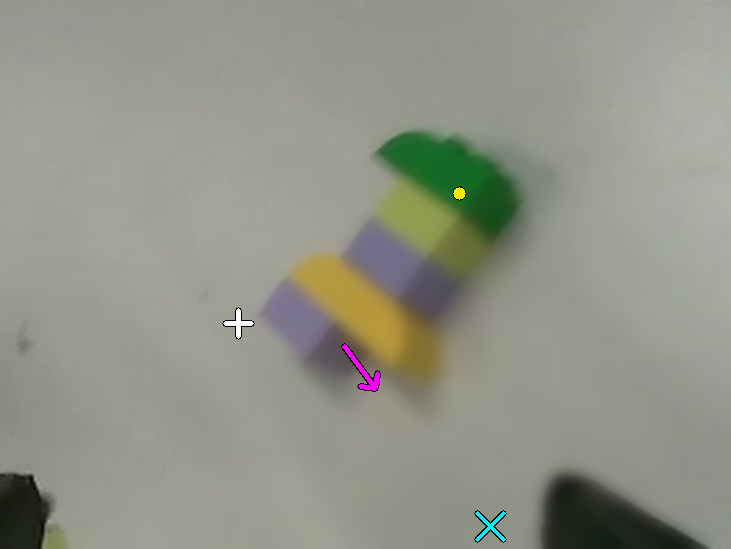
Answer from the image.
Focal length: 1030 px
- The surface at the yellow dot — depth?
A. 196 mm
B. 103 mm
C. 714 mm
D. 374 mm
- D
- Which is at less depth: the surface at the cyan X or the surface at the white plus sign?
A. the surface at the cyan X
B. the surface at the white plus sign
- A
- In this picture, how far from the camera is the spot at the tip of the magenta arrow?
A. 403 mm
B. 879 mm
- A
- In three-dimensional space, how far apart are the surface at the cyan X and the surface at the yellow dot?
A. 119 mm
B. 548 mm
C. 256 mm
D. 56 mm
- A
